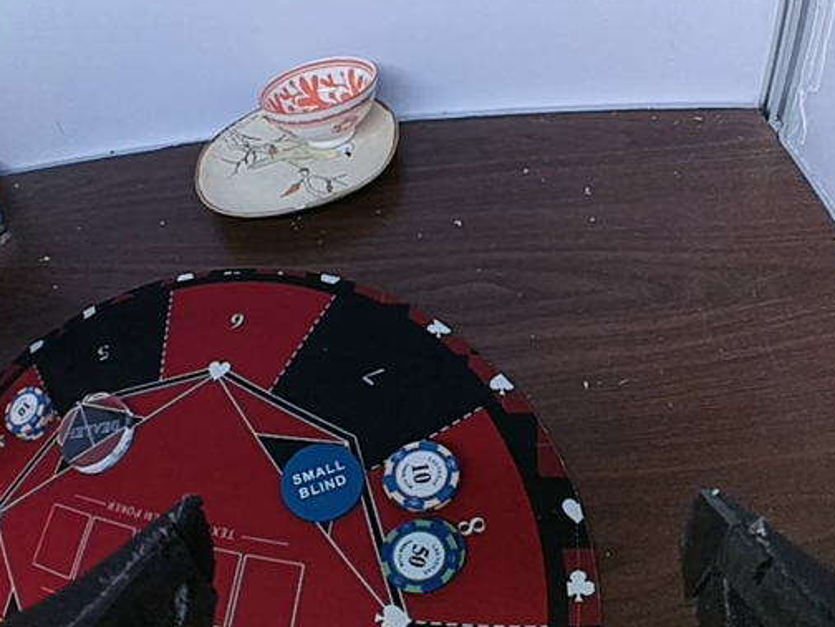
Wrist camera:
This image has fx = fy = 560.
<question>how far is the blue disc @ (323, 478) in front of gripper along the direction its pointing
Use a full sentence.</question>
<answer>Only counting the approach direction, the blue disc @ (323, 478) is forward of the fingertip plane by 0.151 m.</answer>
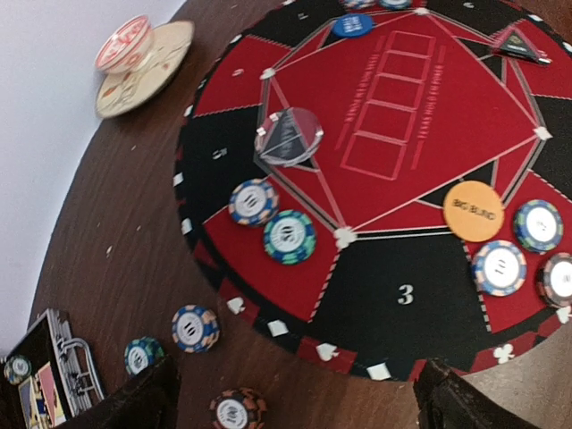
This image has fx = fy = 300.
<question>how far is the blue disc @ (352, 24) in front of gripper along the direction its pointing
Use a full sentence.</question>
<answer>Only counting the approach direction, the blue disc @ (352, 24) is forward of the fingertip plane by 0.299 m.</answer>
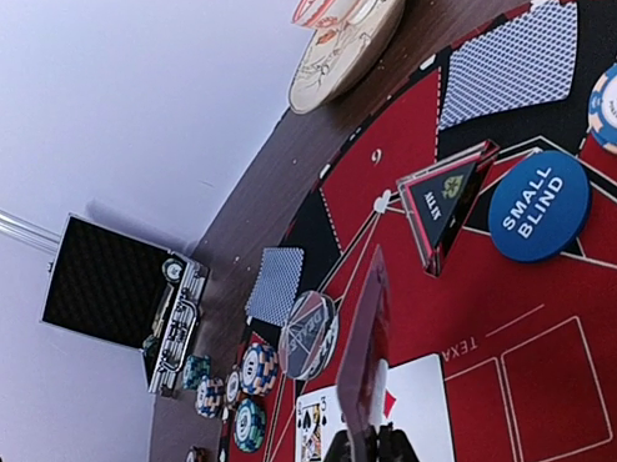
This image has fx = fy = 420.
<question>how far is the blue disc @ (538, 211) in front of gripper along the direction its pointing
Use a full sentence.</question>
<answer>Only counting the approach direction, the blue disc @ (538, 211) is forward of the fingertip plane by 0.084 m.</answer>
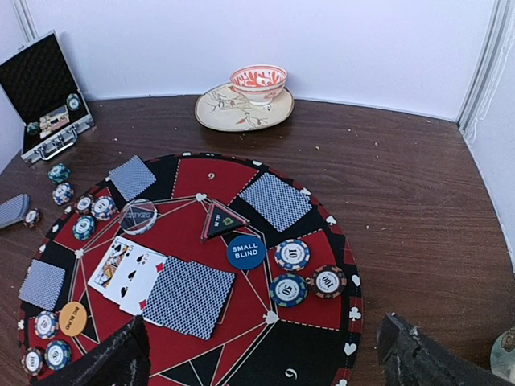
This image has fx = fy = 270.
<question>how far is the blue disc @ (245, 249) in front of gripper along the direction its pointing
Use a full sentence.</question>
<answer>Only counting the approach direction, the blue disc @ (245, 249) is forward of the fingertip plane by 0.213 m.</answer>
